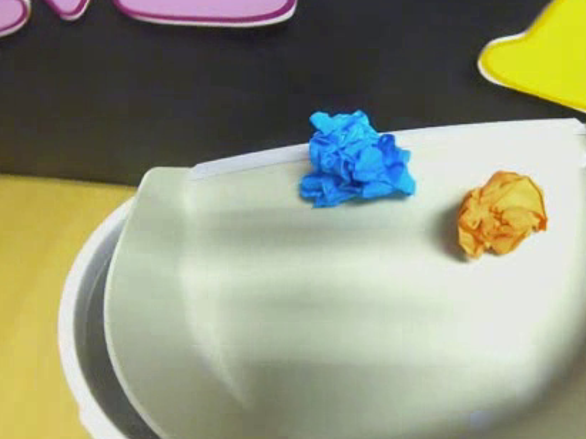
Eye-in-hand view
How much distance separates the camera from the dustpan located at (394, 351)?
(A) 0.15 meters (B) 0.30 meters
A
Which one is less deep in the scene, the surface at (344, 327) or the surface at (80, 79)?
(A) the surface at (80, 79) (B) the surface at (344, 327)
B
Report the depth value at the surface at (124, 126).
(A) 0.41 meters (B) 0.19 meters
A
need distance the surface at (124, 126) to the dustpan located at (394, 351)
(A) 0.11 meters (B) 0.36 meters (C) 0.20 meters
B
